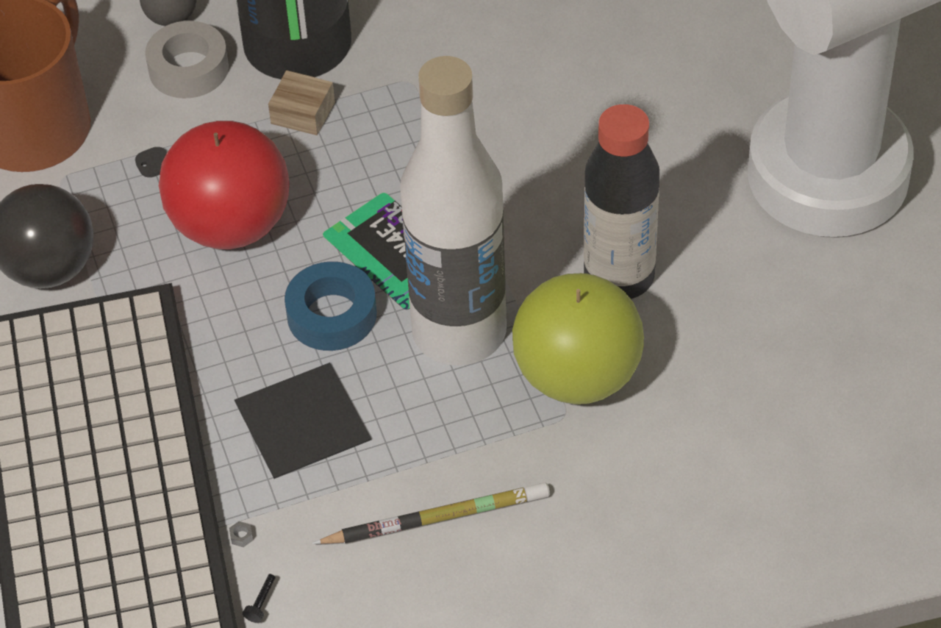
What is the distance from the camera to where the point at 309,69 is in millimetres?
1661

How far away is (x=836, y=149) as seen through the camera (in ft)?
5.024

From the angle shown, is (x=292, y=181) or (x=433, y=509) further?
(x=292, y=181)

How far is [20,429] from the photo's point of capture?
1.474m

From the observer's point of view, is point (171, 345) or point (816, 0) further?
point (171, 345)

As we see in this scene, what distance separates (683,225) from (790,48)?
0.579 ft

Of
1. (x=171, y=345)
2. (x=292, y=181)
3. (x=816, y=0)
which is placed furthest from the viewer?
(x=292, y=181)

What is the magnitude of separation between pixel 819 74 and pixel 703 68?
18.7cm

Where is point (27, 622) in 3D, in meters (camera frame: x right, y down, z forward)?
(-0.254, 0.177, 1.391)

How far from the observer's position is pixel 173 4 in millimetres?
1675

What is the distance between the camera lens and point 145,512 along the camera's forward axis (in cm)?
143.4

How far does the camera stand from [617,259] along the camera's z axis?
4.955 ft

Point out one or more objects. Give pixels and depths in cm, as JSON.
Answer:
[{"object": "block", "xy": [301, 103], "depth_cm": 162.7}, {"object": "bottle", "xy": [622, 202], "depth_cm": 146.6}]

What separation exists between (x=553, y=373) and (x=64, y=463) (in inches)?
11.80

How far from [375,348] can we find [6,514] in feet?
0.825

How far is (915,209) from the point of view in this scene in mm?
1581

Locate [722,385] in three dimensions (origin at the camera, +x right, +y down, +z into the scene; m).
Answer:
(0.156, 0.044, 1.500)

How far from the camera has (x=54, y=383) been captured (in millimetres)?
1497
